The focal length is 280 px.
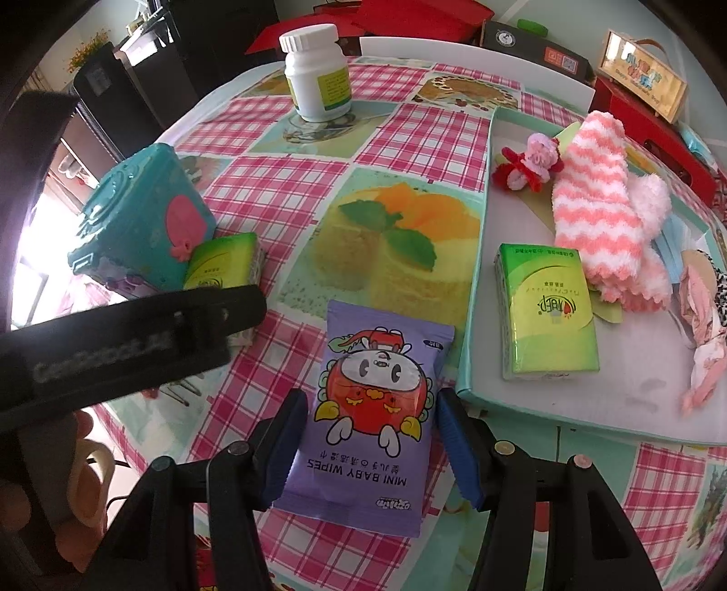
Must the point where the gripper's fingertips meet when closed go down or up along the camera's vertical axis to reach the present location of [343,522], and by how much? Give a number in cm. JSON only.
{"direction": "down", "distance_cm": 4.3}

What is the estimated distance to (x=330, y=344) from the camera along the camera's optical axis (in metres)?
0.120

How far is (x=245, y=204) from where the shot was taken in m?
0.185

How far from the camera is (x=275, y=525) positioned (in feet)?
0.332

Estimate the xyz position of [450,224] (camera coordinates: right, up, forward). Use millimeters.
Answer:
(49, 57, 156)

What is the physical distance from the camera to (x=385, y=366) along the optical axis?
0.114 meters

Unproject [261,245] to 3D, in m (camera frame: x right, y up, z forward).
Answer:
(-0.069, 0.048, 0.167)

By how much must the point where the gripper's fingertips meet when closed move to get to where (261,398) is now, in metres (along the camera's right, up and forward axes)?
(-0.055, -0.003, 0.002)

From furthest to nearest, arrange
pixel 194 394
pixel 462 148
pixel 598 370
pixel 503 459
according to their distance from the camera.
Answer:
pixel 462 148
pixel 194 394
pixel 598 370
pixel 503 459

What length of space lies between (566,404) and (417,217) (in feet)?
0.443

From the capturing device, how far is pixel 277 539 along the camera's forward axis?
0.321ft

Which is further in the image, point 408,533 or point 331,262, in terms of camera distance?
point 331,262

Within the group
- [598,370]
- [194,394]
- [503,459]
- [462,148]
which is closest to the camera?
[503,459]

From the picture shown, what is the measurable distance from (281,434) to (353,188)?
0.157 metres

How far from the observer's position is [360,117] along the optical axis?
219 mm

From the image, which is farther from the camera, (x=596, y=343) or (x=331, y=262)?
(x=331, y=262)

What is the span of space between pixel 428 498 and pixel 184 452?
0.425 ft

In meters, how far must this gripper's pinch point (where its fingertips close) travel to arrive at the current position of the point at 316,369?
0.030

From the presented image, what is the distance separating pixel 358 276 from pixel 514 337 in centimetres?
8.6

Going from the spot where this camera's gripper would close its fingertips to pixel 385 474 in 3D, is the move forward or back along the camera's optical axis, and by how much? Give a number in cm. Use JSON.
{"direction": "back", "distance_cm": 3.4}

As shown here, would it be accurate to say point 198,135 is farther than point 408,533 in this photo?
Yes

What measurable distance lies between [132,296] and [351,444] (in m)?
0.173

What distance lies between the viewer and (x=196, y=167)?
0.215m

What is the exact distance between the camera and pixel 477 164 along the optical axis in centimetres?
17.6

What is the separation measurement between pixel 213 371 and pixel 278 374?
0.138 ft

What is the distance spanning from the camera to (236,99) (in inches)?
10.69

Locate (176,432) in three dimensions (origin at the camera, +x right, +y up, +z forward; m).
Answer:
(-0.111, -0.064, 0.124)
